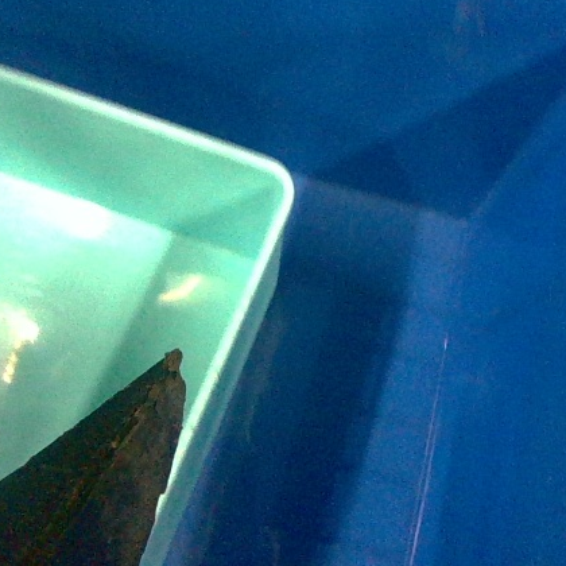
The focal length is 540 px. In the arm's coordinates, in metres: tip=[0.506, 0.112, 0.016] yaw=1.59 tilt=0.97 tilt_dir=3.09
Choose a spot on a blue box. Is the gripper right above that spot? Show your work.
Blue box: at (461, 93)
Where the gripper would land: (339, 458)
Gap right in the image ~ 0.040 m
Gap up in the image ~ 0.135 m
Image right, in the arm's axes = (cos(yaw), sin(yaw)) = (cos(1.59), sin(1.59)) = (-0.019, 1.000)
Image up, in the arm's axes = (-sin(yaw), cos(yaw)) = (-1.000, -0.019)
Move = gap right * image right + gap up * image up = 0.040 * (-0.019, 1.000) + 0.135 * (-1.000, -0.019) = (-0.136, 0.037) m
Target = tip + move = (0.506, 0.112) + (-0.136, 0.037) = (0.370, 0.149) m
Distance to move = sqrt((-0.136)**2 + 0.037**2) = 0.141 m
Lined up (within 0.02 m)? 0.141 >= 0.02, so no
